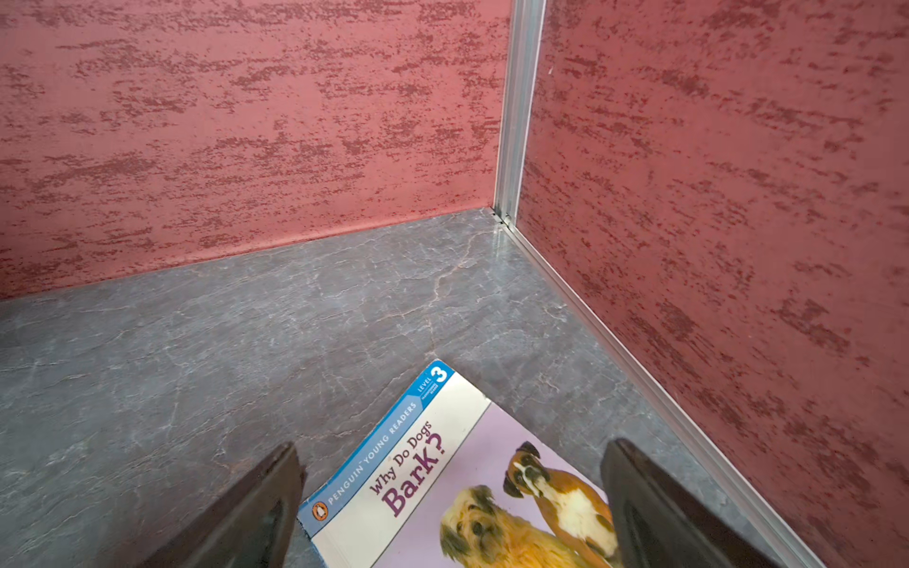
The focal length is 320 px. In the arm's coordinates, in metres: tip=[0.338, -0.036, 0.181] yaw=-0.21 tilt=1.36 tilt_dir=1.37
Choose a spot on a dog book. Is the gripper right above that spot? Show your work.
Dog book: at (443, 482)
Spot straight below the gripper: below the image
Gap right in the image ≈ -0.010 m
Gap up in the image ≈ 0.054 m
Image right, in the arm's axes = (cos(yaw), sin(yaw)) = (cos(-0.21), sin(-0.21)) = (0.978, -0.208)
Image up, in the arm's axes = (-sin(yaw), cos(yaw)) = (0.208, 0.978)
Move = gap right × image right + gap up × image up = -0.010 × (0.978, -0.208) + 0.054 × (0.208, 0.978) = (0.001, 0.055) m
Target = tip + move = (0.338, -0.036) + (0.001, 0.055) = (0.339, 0.019) m
Length of the move = √(0.001² + 0.055²) = 0.055 m
Lined up (within 0.02 m)? 0.055 ≥ 0.02, so no
